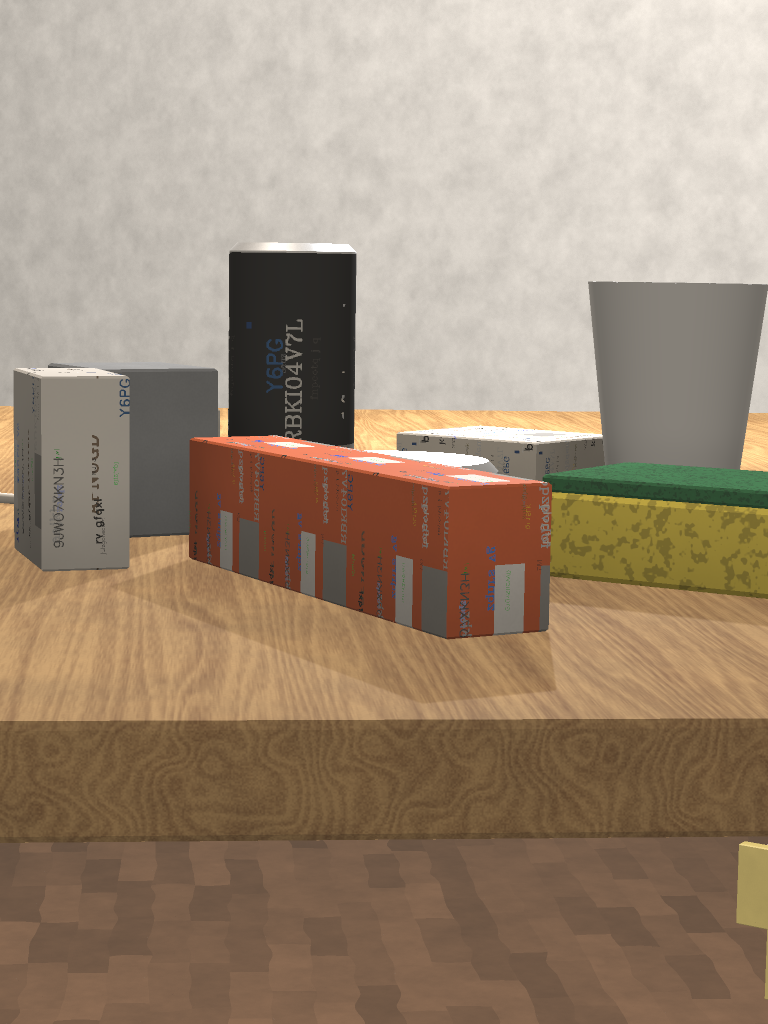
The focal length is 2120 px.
Please identify which of the box at pixel [376, 532] and the can at pixel [292, 341] is nearest the camera.
The box.
Which lies at the greater depth: the point at [293, 495] or the point at [164, 143]?
The point at [164, 143].
Of the cup at pixel [676, 369] and the point at [197, 162], which sits deeper in the scene?
The point at [197, 162].
What distance is the point at [190, 874] from the camera at?
120.1 inches.
How far from the camera would you say the point at [743, 549] is?
28.3 inches.
the camera and the point at [686, 635] less than 40 inches apart?
Yep.
How much is the distance from the box at pixel [376, 532] to the cup at pixel [676, 369]?
12.7 inches.
please estimate depth for the point at [47, 505]
29.7 inches.
